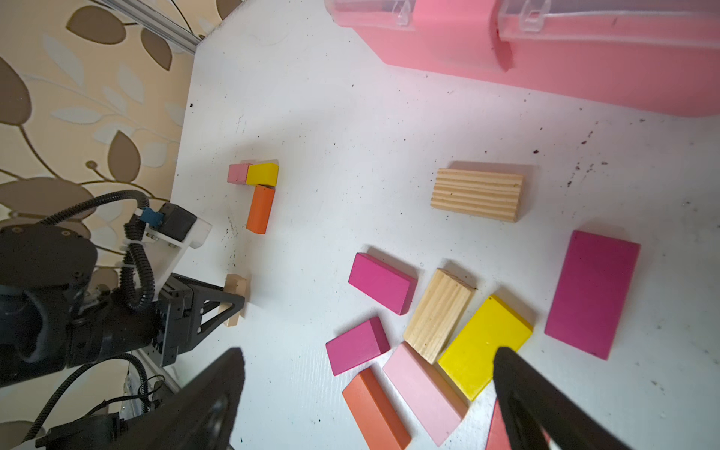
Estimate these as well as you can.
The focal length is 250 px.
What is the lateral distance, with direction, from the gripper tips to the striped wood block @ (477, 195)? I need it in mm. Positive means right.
80
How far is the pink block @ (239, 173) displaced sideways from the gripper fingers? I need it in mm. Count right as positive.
-199
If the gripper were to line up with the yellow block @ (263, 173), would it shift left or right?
left
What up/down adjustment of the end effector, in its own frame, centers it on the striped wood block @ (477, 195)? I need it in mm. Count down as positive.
-23
